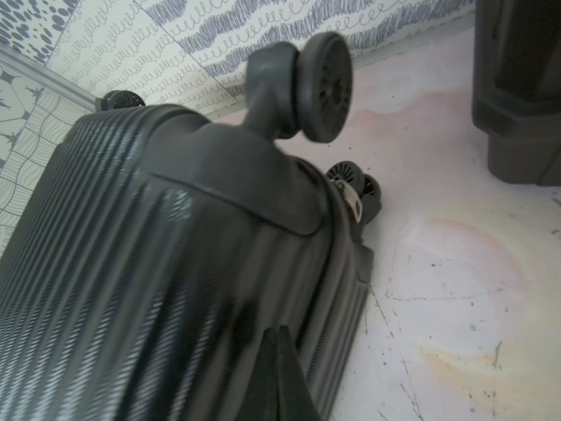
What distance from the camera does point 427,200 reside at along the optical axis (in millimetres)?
235

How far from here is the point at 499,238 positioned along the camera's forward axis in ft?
0.65

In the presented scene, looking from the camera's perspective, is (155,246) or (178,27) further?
(178,27)

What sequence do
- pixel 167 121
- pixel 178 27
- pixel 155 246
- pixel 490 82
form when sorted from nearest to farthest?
pixel 155 246, pixel 167 121, pixel 490 82, pixel 178 27

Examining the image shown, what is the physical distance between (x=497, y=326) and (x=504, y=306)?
0.048ft

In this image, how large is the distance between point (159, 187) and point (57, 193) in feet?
0.28

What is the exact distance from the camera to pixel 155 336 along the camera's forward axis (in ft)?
0.26

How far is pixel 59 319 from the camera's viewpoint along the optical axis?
90mm

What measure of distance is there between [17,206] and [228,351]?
725mm

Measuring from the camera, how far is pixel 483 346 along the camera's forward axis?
18.5cm

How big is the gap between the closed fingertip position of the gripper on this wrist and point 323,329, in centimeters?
5.2

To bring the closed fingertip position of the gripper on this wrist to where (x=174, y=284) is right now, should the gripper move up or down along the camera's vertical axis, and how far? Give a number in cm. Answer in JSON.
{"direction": "up", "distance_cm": 2.5}

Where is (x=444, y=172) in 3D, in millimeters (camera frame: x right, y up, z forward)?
(159, 35, 234)

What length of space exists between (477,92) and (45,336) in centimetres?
23.3

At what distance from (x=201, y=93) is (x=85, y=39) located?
22.1 cm

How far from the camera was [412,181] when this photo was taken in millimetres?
247

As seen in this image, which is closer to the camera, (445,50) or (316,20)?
(445,50)

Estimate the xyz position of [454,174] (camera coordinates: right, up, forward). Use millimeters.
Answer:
(165, 32, 228)

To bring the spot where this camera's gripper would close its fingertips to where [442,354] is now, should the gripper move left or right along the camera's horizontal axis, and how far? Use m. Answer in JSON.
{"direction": "right", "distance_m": 0.133}

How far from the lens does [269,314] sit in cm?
10.1

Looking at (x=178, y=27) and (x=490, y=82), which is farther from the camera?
(x=178, y=27)

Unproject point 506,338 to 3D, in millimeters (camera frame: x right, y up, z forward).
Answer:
(166, -87, 180)

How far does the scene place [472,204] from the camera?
0.702 feet

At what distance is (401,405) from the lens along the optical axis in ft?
0.66

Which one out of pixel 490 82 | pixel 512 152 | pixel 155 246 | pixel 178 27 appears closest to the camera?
pixel 155 246

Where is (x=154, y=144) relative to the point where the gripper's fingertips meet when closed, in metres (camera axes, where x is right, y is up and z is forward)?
(-0.053, 0.077, 0.006)

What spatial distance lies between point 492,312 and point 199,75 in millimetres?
530
